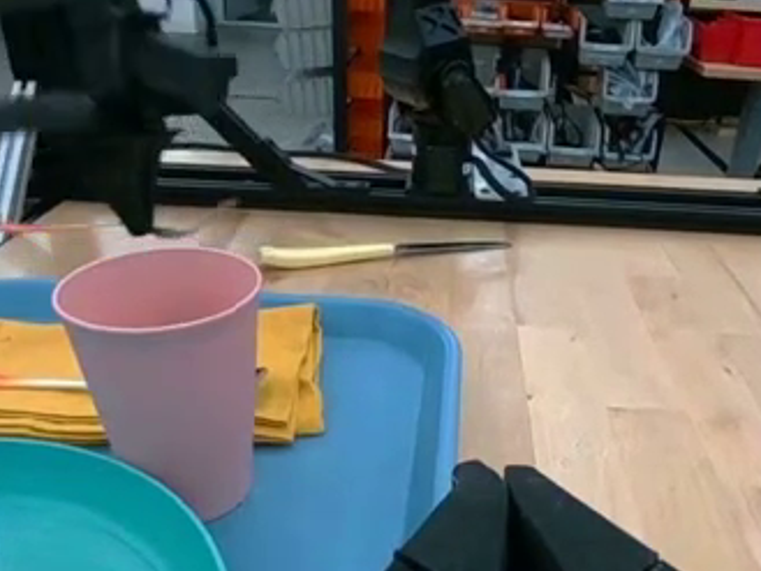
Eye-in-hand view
<question>The cup — how wide is it in reality? I need it in cm.</question>
<answer>I'd put it at 7.0 cm.</answer>
<question>Need the cup's length. I need it in cm.</question>
<answer>Around 10.3 cm, longest side.</answer>
<question>What's the range from the camera to the cup? I need it in cm.</question>
<answer>The camera is 35.4 cm from the cup.</answer>
